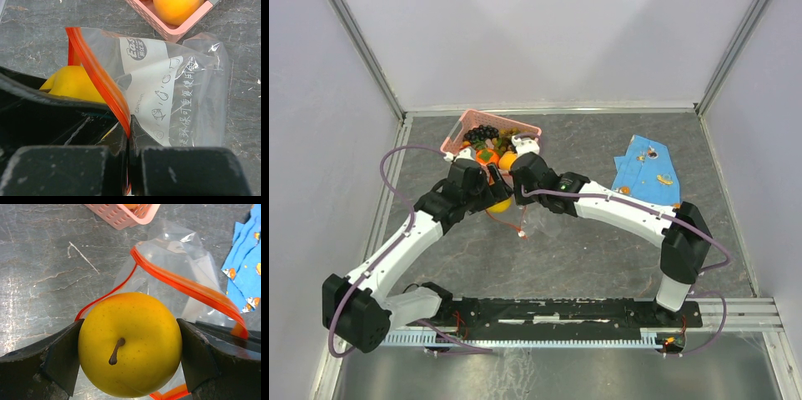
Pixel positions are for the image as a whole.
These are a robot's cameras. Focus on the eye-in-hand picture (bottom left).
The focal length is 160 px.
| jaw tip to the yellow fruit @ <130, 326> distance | 4.8 centimetres |
